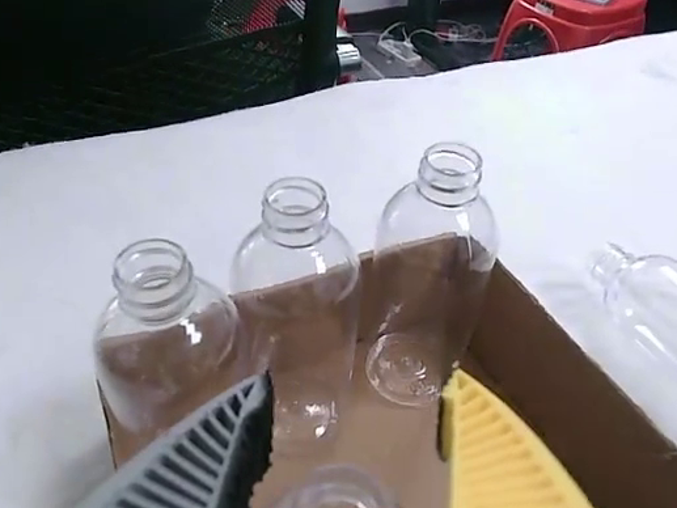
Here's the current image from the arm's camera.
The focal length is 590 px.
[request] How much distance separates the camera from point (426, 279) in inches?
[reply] Approximately 8.6 inches
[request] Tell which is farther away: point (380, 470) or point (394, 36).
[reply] Point (394, 36)
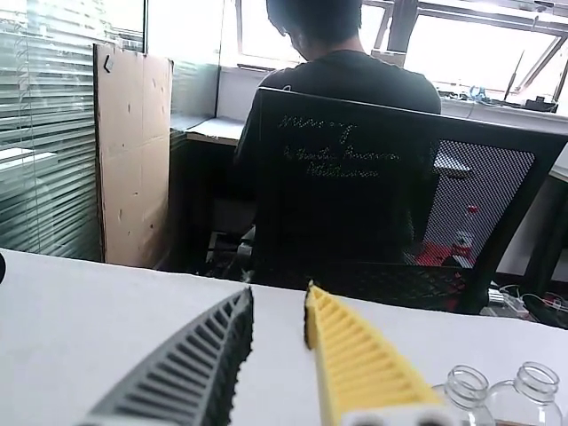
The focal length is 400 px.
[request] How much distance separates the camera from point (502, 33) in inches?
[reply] Approximately 67.1 inches
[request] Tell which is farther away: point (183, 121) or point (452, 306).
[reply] Point (183, 121)
